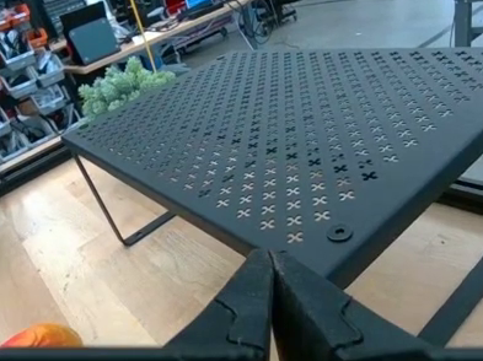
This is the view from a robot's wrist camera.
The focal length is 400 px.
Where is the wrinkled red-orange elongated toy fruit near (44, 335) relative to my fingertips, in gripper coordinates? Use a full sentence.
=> Measured from the fingertips in the gripper's own frame, the wrinkled red-orange elongated toy fruit near (44, 335) lies 14 cm to the left, 14 cm down and 14 cm forward.
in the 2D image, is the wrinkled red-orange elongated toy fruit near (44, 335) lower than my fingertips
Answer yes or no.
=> Yes.
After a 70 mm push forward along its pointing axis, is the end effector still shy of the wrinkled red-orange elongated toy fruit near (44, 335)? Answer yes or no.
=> yes
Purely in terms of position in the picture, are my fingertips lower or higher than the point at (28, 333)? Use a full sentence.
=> The fingertips are higher in the picture.
